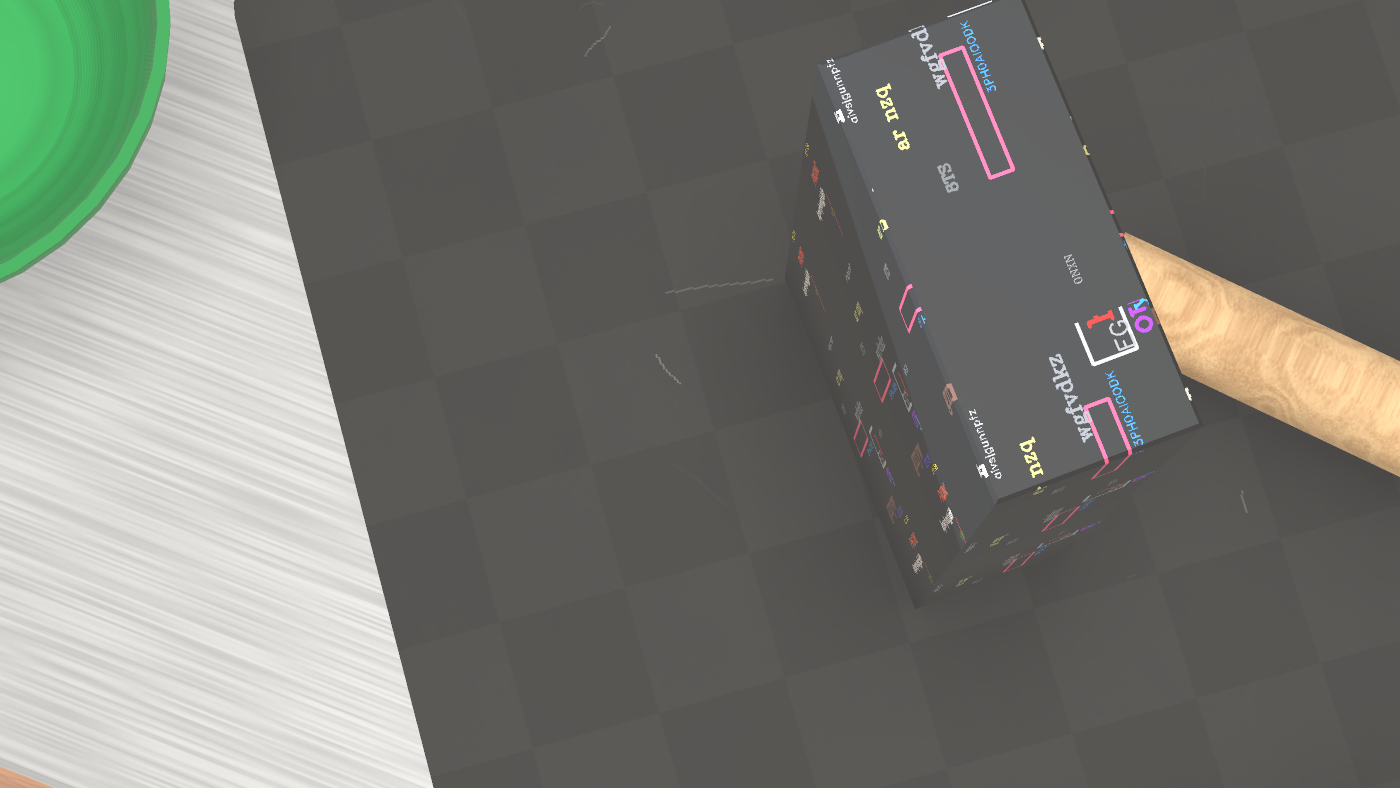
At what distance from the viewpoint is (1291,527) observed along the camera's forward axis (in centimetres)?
62.9

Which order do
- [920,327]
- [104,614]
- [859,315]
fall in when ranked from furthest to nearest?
[104,614] > [859,315] > [920,327]

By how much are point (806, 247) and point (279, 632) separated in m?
0.158

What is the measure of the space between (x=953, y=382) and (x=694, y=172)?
194mm

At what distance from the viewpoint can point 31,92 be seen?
25.37 inches

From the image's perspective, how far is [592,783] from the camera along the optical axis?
24.29 inches

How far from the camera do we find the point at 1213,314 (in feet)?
2.010

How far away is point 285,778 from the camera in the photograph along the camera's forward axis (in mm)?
617

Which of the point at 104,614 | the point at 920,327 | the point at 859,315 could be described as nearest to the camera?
the point at 920,327

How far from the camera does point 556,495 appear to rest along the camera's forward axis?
0.630 meters

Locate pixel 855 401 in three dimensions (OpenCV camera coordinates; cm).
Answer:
(3.5, 0.2, 59.3)

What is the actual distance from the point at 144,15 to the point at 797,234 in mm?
168

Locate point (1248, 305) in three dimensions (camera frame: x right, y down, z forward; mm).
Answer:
(128, -21, 615)

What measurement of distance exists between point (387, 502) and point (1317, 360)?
0.222m

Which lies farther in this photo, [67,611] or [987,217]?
[67,611]

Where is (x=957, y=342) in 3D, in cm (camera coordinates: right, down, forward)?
(4.6, -0.9, 46.5)

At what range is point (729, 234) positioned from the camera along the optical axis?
25.28 inches

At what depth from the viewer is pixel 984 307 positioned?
0.466 metres

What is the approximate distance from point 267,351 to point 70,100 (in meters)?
0.079

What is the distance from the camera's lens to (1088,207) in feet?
1.541

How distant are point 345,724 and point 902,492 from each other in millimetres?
148

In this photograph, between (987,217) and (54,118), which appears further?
(54,118)

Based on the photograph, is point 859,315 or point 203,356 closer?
point 859,315
